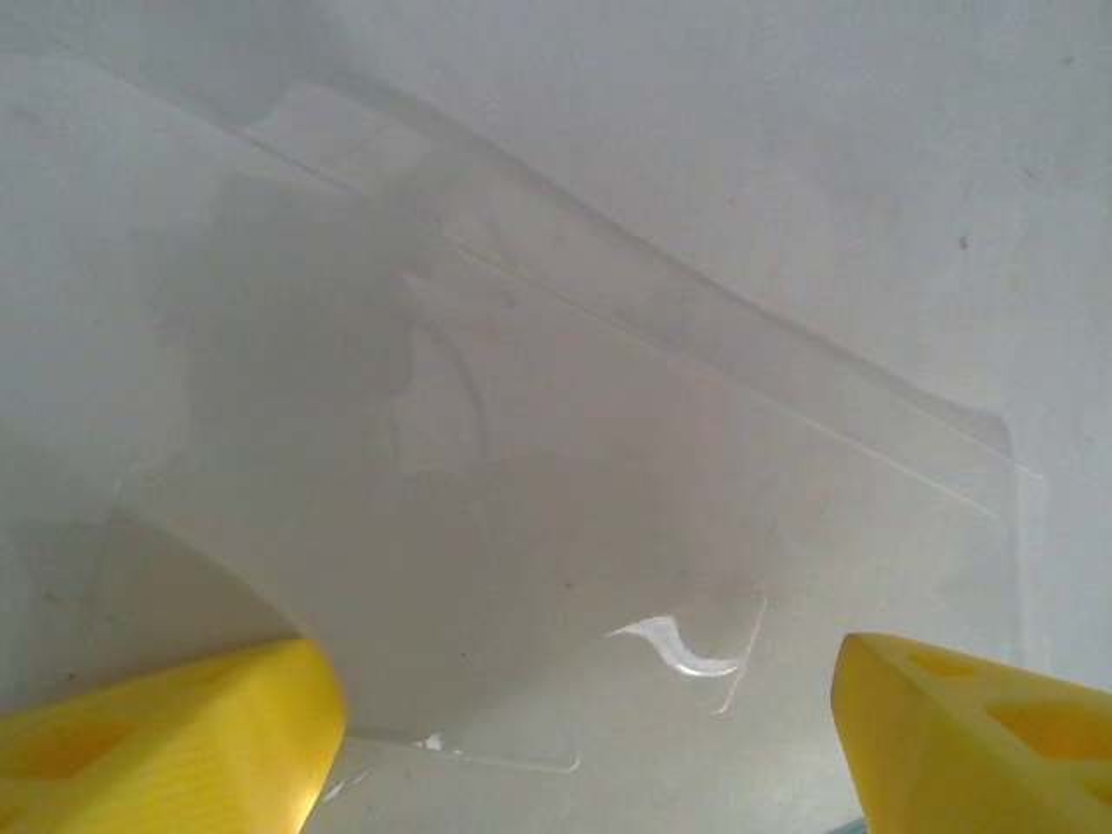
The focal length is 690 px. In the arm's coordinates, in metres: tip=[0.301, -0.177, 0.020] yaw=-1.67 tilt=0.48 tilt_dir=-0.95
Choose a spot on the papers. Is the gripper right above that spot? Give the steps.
Papers: at (522, 489)
Going straight down, the gripper lands at: (555, 654)
Offset right in the image ~ -0.004 m
Offset up in the image ~ 0.025 m
Image right, in the arm's axes = (cos(yaw), sin(yaw)) = (cos(-1.67), sin(-1.67)) = (-0.099, -0.995)
Image up, in the arm's axes = (-sin(yaw), cos(yaw)) = (0.995, -0.099)
Move = offset right * image right + offset up * image up = -0.004 * (-0.099, -0.995) + 0.025 * (0.995, -0.099) = (0.025, 0.002) m
Target = tip + move = (0.301, -0.177) + (0.025, 0.002) = (0.326, -0.175) m
Distance to move = sqrt(0.025**2 + 0.002**2) = 0.025 m
Lined up (within 0.02 m)? 0.025 >= 0.02, so no
